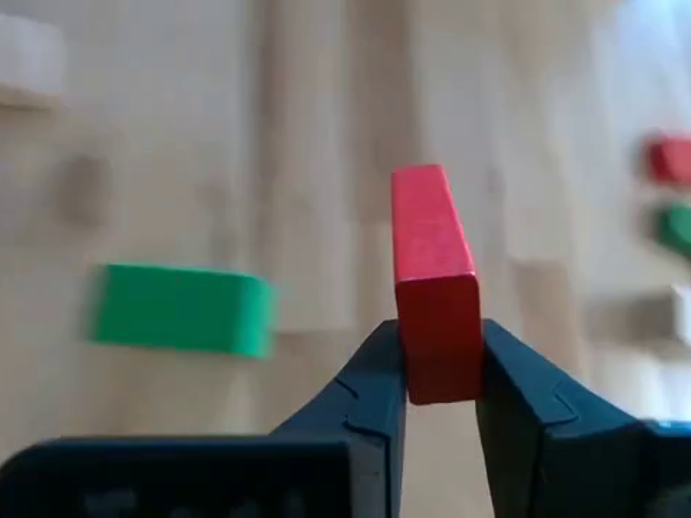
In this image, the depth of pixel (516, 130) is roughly 26.1 cm.
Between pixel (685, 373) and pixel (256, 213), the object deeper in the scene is pixel (685, 373).
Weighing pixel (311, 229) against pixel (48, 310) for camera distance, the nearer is pixel (48, 310).
